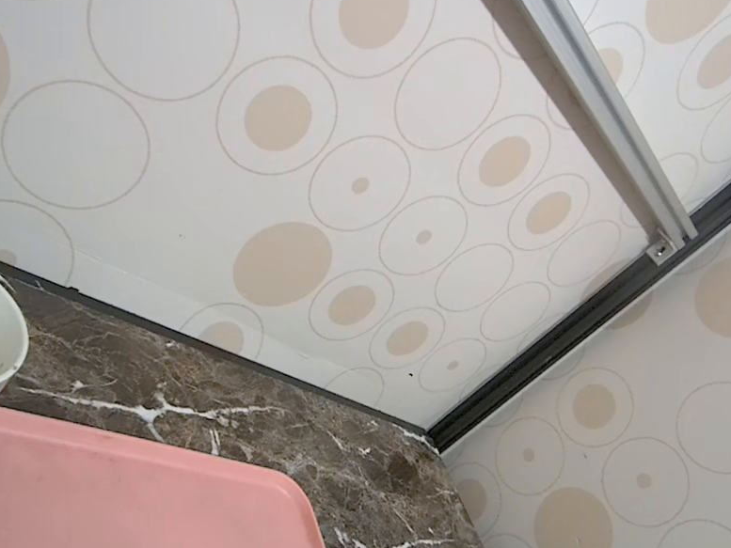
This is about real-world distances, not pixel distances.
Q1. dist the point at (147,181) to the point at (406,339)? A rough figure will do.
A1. Close to 39 centimetres.

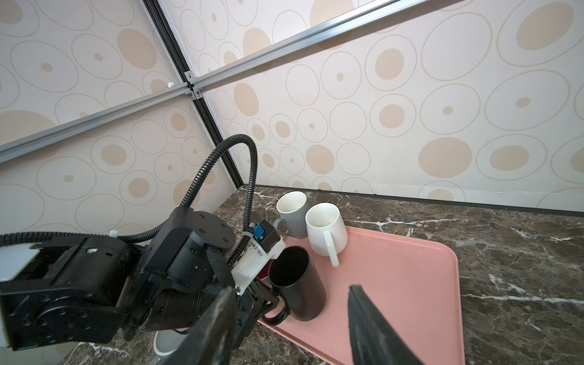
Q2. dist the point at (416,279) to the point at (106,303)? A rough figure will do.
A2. Close to 45 centimetres.

